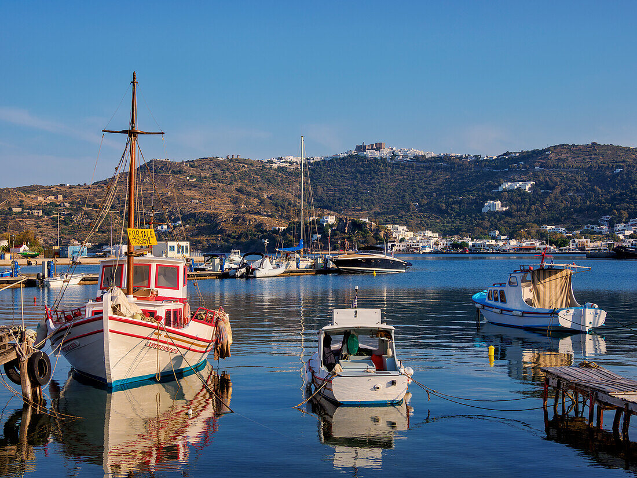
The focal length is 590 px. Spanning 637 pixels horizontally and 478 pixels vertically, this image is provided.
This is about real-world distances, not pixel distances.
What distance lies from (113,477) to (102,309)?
743cm

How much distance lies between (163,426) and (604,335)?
27.0 m

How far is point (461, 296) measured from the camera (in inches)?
2295

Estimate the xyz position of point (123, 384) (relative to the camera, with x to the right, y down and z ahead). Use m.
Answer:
(-6.55, 4.87, 19.70)

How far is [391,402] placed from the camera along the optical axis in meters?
17.4

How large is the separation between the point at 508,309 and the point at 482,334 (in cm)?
321

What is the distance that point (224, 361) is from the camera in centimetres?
2608

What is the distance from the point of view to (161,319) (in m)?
21.5

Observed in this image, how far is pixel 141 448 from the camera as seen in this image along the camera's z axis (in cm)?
1460

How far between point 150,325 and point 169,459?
6556 mm

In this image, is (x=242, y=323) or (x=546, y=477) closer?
(x=546, y=477)

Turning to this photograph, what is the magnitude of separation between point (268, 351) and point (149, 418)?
1133 centimetres

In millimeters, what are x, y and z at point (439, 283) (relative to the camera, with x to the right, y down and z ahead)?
(16035, 5893, 77688)

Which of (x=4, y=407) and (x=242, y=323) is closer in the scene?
(x=4, y=407)

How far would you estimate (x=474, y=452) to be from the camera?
1448 centimetres

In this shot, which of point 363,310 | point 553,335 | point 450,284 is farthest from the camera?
point 450,284

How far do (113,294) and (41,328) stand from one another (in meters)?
4.84

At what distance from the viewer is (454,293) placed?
61719mm

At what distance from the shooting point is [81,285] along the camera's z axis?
76.9 meters

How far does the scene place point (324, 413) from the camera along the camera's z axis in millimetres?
17750

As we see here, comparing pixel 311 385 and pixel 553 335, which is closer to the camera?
pixel 311 385

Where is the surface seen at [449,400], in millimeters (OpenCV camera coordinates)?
(4277, 5291, 19250)

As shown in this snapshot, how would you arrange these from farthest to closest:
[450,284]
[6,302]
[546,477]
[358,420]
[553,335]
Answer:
[450,284], [6,302], [553,335], [358,420], [546,477]
